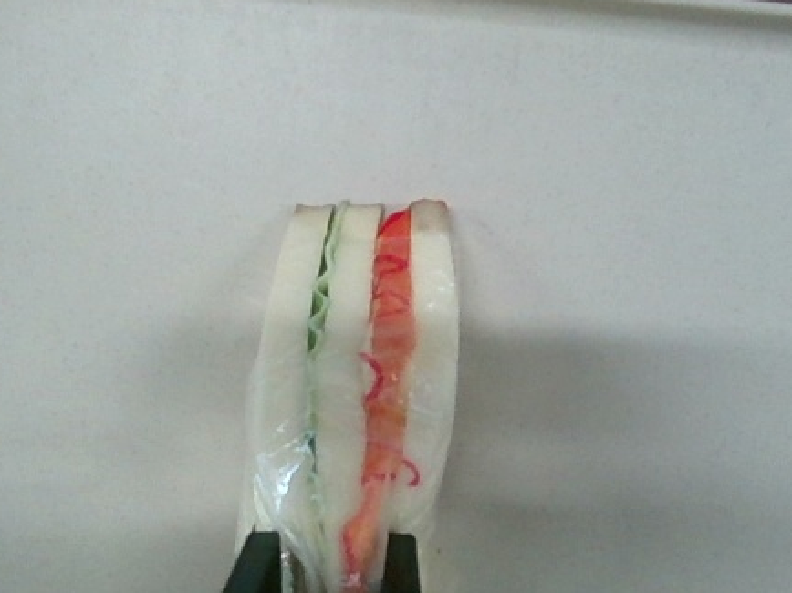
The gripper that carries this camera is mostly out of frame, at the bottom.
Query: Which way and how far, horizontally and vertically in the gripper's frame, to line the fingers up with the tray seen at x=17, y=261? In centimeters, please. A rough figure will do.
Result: 10 cm left, then 7 cm up
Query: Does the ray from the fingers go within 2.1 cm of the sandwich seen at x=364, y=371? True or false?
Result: false
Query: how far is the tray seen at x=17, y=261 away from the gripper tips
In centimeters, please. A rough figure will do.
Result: 14 cm
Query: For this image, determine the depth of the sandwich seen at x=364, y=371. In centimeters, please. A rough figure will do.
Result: 17 cm
